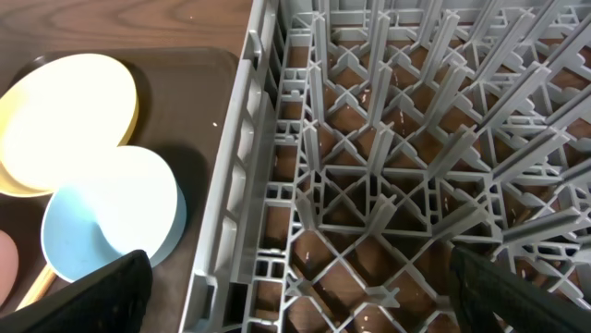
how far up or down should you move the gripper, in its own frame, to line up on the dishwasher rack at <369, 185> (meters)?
Down 0.057 meters.
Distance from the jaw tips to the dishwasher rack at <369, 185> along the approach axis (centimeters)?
16.6 centimeters.
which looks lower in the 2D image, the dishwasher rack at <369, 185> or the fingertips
The fingertips.
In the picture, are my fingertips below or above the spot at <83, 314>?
Above.
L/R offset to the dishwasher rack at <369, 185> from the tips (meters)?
Right 0.068 meters.
